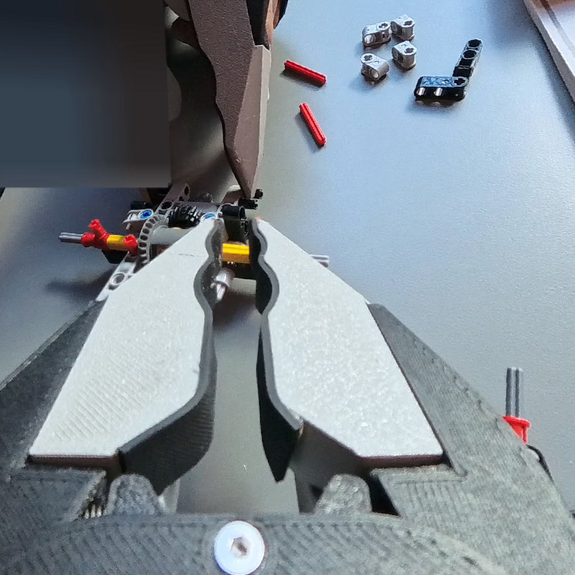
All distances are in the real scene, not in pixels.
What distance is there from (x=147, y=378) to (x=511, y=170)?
179mm

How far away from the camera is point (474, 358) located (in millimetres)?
159

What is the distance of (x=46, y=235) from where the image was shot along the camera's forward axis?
8.88 inches

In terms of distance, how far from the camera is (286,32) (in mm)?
263

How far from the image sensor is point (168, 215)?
18.5 cm

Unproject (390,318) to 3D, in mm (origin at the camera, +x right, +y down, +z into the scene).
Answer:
(21, 6, 96)

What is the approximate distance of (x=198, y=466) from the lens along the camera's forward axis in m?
0.16

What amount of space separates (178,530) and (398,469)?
0.03 m

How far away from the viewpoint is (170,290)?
0.10m

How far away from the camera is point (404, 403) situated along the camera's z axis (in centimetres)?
7.7

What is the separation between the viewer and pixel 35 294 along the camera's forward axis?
208 millimetres

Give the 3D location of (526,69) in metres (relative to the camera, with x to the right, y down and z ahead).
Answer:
(0.113, -0.107, 0.212)

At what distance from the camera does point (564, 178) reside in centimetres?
18.3

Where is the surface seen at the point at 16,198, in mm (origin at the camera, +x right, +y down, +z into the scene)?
(-177, -58, 245)
